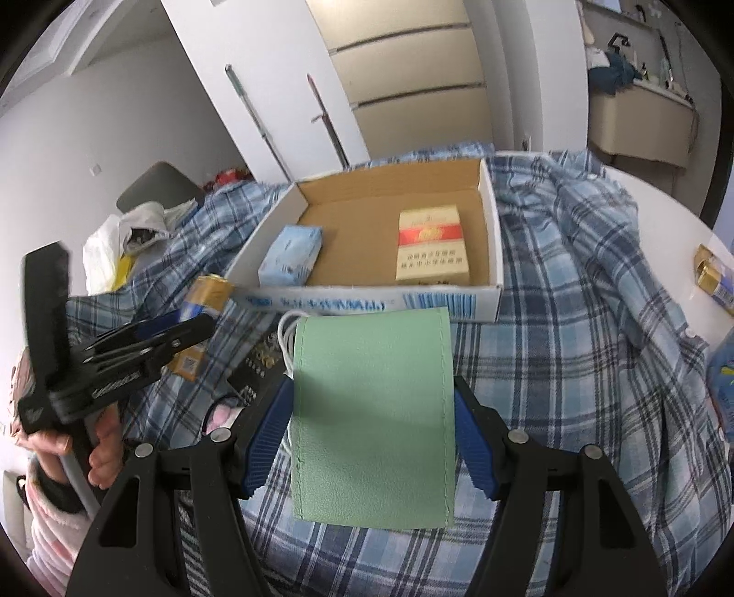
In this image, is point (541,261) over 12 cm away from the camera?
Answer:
Yep
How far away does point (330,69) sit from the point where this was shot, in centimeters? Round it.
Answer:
About 108 cm
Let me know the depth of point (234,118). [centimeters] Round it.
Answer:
About 133 cm
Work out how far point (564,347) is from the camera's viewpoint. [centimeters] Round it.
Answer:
About 16 cm
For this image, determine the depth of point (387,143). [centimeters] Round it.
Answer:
About 99 cm
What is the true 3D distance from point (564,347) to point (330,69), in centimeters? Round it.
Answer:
About 161 cm
